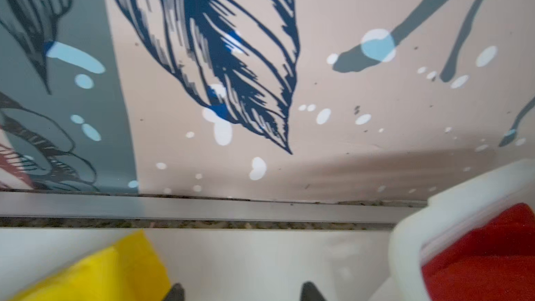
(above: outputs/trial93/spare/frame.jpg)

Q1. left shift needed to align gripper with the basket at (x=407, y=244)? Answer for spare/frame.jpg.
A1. no

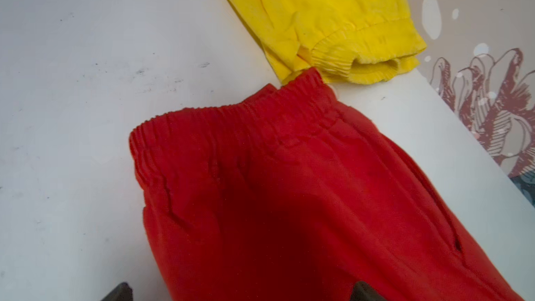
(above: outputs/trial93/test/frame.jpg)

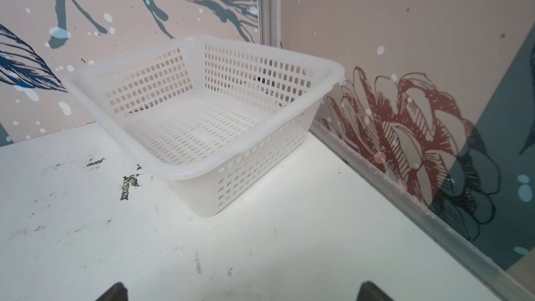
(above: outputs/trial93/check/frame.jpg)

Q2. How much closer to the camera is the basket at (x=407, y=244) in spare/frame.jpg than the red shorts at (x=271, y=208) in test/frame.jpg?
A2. 3.1 centimeters

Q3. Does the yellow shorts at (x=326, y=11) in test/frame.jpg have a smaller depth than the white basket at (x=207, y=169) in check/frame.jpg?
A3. no

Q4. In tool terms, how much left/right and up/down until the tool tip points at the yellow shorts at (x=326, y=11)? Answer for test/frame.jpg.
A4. right by 10.0 centimeters, up by 11.2 centimeters

